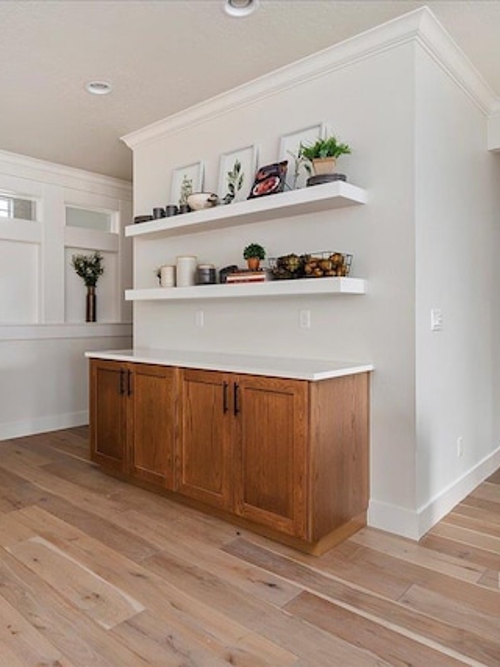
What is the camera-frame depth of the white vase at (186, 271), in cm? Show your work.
Edges: (186, 256), (186, 287)
Physical span across the line of sight ~ 21.8 cm
Span in pixels = 287 - 256 = 31 px
Focal length ~ 500 px
Depth = focal length * physical span / span in pixels = 500 * 21.8 / 31 = 351.6 cm
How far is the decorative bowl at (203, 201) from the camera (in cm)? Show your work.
Edges: (187, 204), (219, 198)
Physical span across the line of sight ~ 21.6 cm
Span in pixels = sqrt((219 - 187)**2 + (204 - 198)**2) = 33 px
Depth = focal length * physical span / span in pixels = 500 * 21.6 / 33 = 327.3 cm
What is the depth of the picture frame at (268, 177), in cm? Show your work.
Edges: (248, 197), (287, 161)
Physical span across the line of sight ~ 31.7 cm
Span in pixels = sqrt((287 - 248)**2 + (197 - 161)**2) = 53 px
Depth = focal length * physical span / span in pixels = 500 * 31.7 / 53 = 299.1 cm
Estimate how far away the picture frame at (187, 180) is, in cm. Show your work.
Edges: (185, 164), (185, 203)
Physical span across the line of sight ~ 29.0 cm
Span in pixels = 203 - 164 = 39 px
Depth = focal length * physical span / span in pixels = 500 * 29.0 / 39 = 371.8 cm
